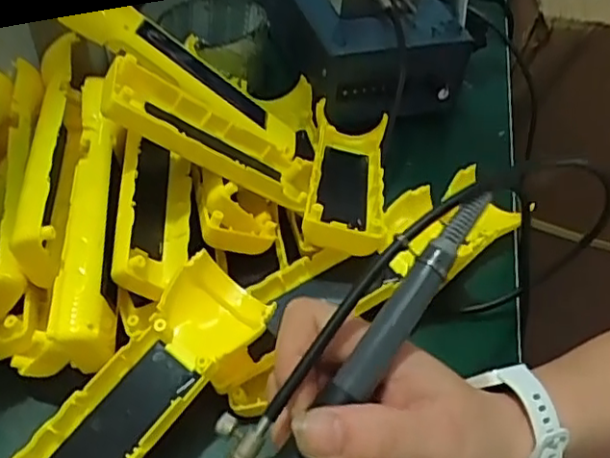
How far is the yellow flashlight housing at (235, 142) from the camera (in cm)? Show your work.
Endpoints: (105, 77), (308, 187)
Real size ≈ 12.9 cm
Apparent size = √((308 − 105)² + (187 − 77)²) = 231 px
Focal length ≈ 630 px
Distance from the camera = focal length × real size ÷ apparent size = 630 × 12.9 ÷ 231 = 35.2 cm
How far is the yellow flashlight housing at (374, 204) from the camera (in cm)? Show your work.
Endpoints: (385, 114), (368, 255)
Real size ≈ 8.9 cm
Apparent size = √((385 − 368)² + (255 − 114)²) = 142 px
Distance from the camera = focal length × real size ÷ apparent size = 630 × 8.9 ÷ 142 = 39.5 cm
